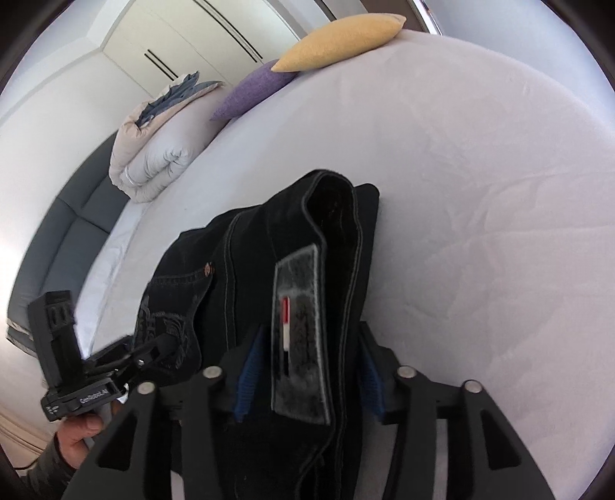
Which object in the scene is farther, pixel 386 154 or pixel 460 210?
pixel 386 154

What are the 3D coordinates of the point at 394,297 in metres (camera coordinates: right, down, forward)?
(0.045, 0.018, 0.120)

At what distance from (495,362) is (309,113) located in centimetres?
40.8

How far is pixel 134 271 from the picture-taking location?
558 mm

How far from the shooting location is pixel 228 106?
0.723 m

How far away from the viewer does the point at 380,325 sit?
4.61 inches

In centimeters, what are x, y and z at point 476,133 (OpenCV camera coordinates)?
(13.3, -10.4, 13.2)

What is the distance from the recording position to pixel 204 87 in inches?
32.99

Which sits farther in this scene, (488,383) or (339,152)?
(339,152)

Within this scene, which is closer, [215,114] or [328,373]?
[328,373]

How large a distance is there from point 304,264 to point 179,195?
2.174ft

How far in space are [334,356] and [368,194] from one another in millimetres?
115

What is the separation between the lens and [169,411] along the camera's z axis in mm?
62

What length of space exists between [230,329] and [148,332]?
13.8cm

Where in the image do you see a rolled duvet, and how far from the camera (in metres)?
(154, 154), 0.763 metres

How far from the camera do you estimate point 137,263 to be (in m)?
0.578

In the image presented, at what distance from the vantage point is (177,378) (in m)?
0.170

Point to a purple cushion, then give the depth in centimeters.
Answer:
(256, 90), 66.5 centimeters

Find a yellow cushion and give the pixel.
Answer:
[342, 40]

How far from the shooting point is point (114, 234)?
40.65 inches
